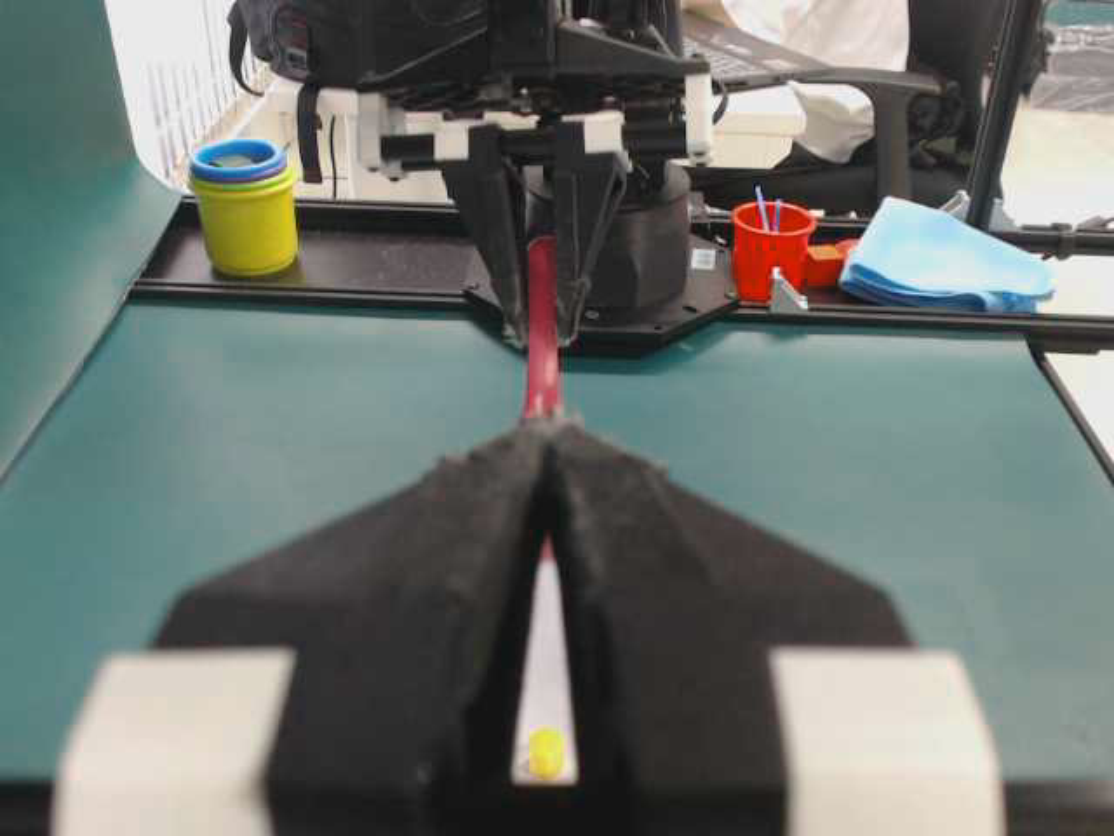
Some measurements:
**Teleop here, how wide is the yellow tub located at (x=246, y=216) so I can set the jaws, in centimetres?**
It's about 6.8 centimetres across.

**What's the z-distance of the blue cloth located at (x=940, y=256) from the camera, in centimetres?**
Maybe 85.7 centimetres.

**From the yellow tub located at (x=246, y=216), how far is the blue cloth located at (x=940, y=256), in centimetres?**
It comes to 52.5 centimetres.

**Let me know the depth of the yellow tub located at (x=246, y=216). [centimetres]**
78.8 centimetres.

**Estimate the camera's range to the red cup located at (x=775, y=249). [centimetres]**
It's roughly 80.9 centimetres from the lens.

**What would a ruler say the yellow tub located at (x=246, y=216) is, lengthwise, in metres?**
Looks like 0.109 metres.

